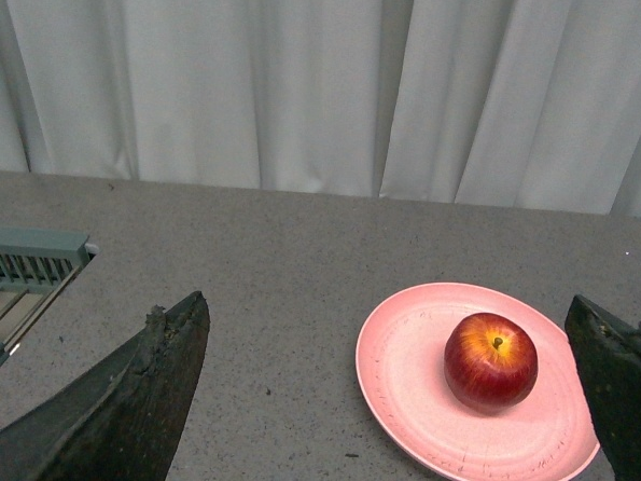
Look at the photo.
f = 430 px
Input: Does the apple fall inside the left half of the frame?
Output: no
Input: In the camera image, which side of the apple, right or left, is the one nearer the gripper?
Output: left
